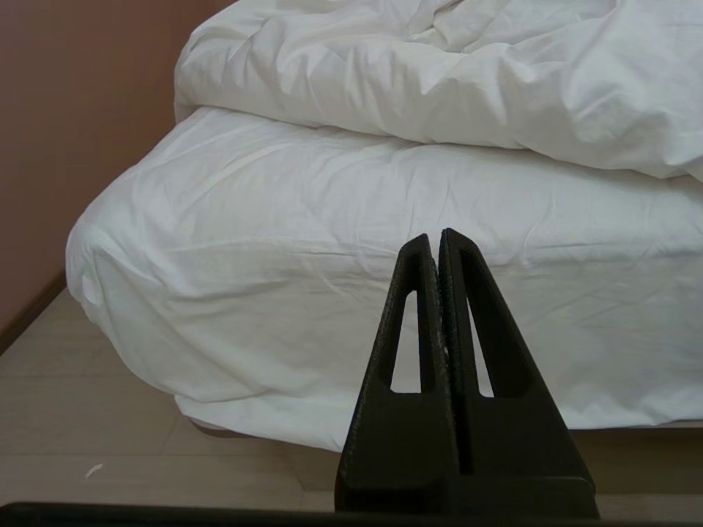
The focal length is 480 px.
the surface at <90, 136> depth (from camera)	160.7cm
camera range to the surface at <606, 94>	37.5cm
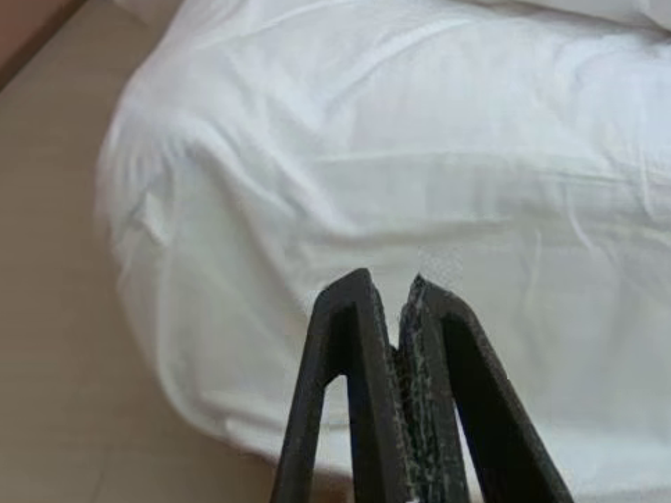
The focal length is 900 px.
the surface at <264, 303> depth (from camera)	63.0cm
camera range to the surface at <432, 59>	63.8cm
